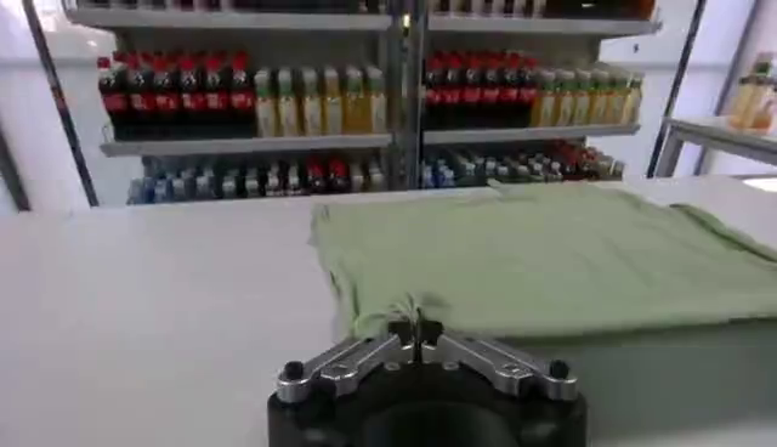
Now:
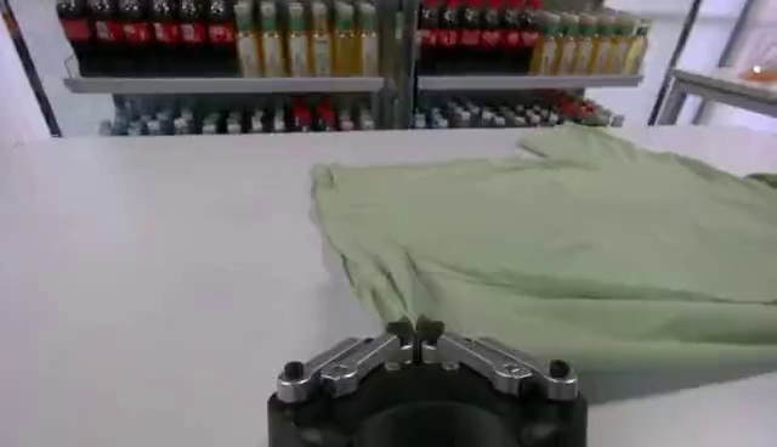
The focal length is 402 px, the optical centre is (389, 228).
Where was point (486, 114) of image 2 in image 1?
[489, 164]
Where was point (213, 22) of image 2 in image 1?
[235, 90]
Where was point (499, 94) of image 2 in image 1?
[502, 145]
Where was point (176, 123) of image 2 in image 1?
[198, 180]
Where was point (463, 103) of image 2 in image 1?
[468, 155]
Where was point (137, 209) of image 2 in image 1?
[170, 271]
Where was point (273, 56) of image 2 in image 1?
[289, 118]
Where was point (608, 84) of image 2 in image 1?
[607, 133]
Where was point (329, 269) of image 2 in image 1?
[339, 324]
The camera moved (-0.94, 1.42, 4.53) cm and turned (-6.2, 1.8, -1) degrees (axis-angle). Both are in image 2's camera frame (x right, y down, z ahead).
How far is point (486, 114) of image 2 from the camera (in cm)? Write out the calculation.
In image 1: (489, 164)
Lens distortion: small
Without the rotation = (489, 164) rotated by (6.2, -1.8, 1) degrees = (479, 121)
Parallax in x = 479 - 486 = -7 px, too small to triangulate
Depth by eye ≈ 142.7 cm
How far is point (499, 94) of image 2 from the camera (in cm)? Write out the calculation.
In image 1: (502, 145)
Lens distortion: small
Without the rotation = (502, 145) rotated by (6.2, -1.8, 1) degrees = (493, 101)
Parallax in y = 101 - 94 = 7 px, too small to triangulate
Depth by eye ≈ 163.4 cm
